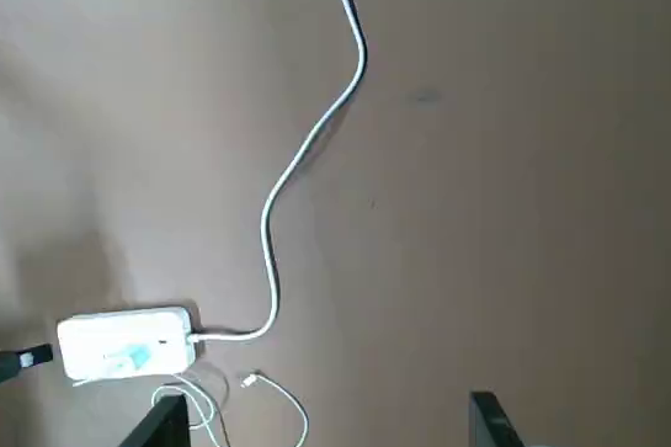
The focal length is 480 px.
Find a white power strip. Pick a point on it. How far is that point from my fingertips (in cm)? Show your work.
Where the fingertips would meet: at (333, 398), depth ≈ 15.6 cm
White power strip: at (118, 345), depth ≈ 66.0 cm
Ahead = object depth − fingertip depth = 66.0 − 15.6 = 50.4 cm
Right of the fingertips ≈ -32.7 cm
Down from the fingertips ≈ 10.5 cm
Distance = √(ahead² + right² + down²) = √(50.4² + (-32.7)² + 10.5²) = 61.0 cm
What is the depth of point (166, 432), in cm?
12.4
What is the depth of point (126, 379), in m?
0.70
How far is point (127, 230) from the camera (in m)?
0.67
